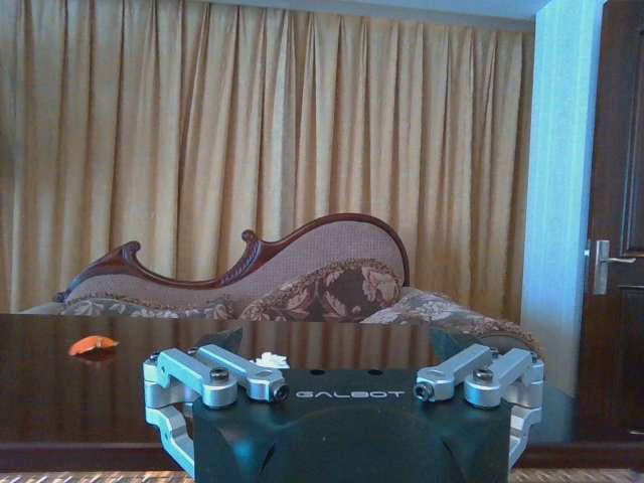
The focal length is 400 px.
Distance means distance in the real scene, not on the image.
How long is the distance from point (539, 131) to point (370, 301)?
1361mm

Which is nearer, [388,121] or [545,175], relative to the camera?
[545,175]

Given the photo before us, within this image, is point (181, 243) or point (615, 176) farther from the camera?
point (181, 243)

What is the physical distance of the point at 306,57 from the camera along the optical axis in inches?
97.25

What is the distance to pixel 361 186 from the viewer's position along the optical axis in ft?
8.346

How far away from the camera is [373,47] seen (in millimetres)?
2519

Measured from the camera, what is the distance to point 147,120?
93.73 inches

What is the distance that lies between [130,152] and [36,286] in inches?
38.53

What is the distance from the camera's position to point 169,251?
237.5 centimetres

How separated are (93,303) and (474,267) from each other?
2.192 meters

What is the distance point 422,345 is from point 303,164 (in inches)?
77.65

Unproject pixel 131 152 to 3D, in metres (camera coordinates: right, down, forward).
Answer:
(-1.131, -0.557, 2.380)

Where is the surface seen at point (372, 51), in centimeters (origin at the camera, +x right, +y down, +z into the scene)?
(35.5, -123.6, 251.9)

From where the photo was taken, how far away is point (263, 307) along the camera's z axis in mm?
1672

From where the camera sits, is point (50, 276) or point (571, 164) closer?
point (571, 164)

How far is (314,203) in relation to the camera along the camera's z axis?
2.505 meters

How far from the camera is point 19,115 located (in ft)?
7.502

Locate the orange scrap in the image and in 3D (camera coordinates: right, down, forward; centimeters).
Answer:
(94,345), at (-31.2, 14.2, 54.6)
